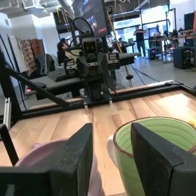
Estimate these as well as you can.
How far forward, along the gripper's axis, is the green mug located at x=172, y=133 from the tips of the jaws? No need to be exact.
Something like 3 inches.
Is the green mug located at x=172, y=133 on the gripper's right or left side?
For the green mug located at x=172, y=133, it's right.
